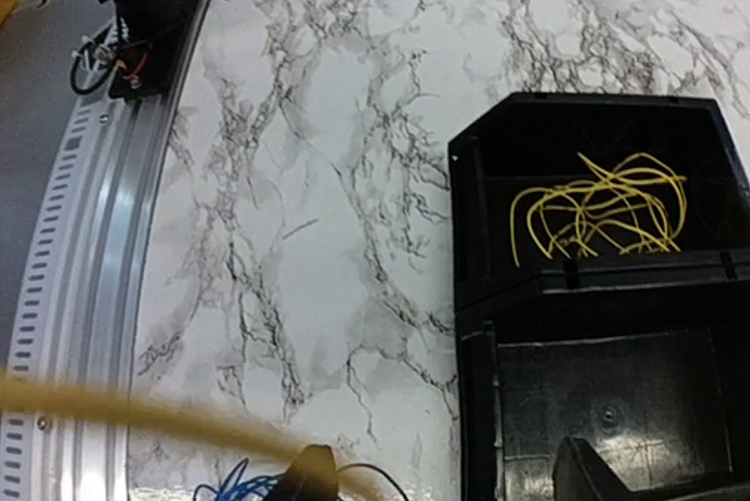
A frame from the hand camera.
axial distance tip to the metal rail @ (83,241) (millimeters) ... 235
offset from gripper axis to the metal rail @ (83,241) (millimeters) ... left: 286 and down: 85
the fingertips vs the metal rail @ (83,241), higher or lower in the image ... lower
